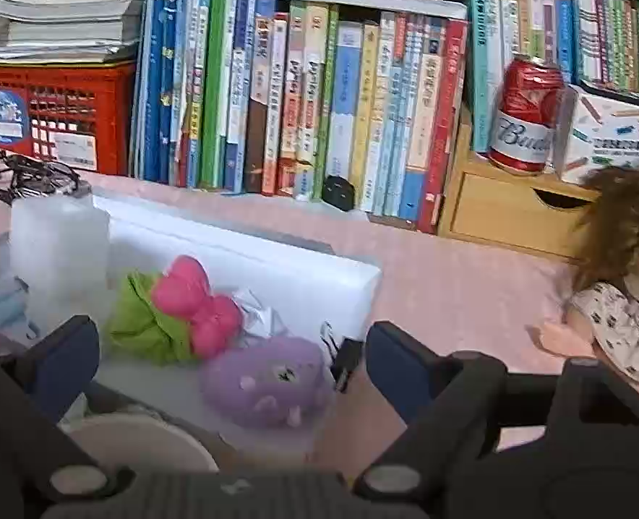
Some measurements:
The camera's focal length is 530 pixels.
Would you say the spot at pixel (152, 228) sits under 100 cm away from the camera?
Yes
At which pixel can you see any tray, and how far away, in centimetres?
(288, 262), 47.6 cm
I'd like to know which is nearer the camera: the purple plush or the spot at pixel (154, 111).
The purple plush
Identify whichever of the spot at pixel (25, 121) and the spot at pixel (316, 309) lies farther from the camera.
The spot at pixel (25, 121)
